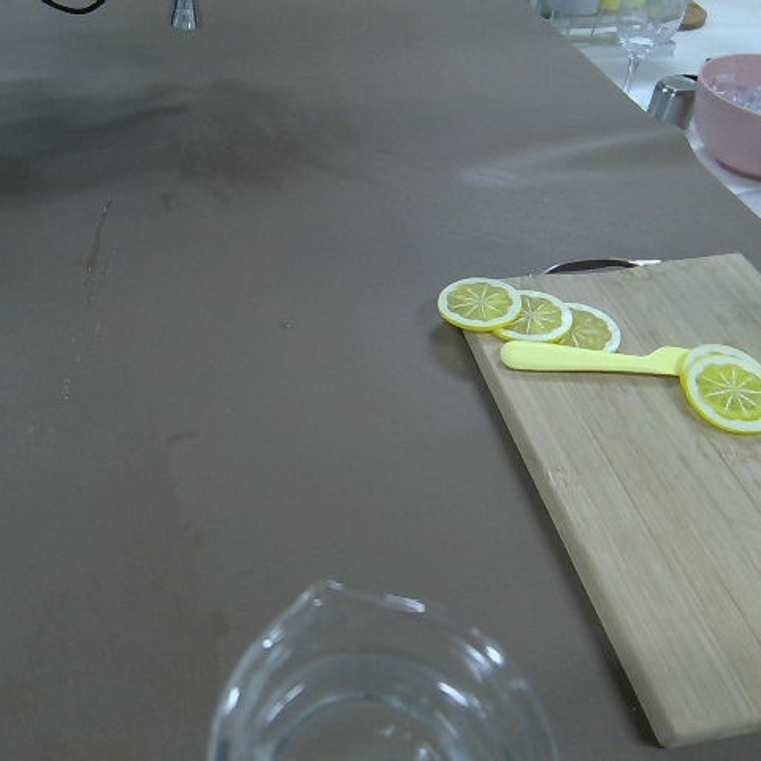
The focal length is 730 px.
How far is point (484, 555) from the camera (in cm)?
40.8
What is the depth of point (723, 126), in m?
0.84
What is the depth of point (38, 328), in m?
0.54
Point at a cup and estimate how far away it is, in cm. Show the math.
Location: (367, 661)
Edge pixels: (233, 671), (516, 671)
Apparent size = 516 - 233 = 283 px
Physical size: about 13.9 cm
Distance from the camera = focal length * physical size / apparent size = 730 * 13.9 / 283 = 35.9 cm
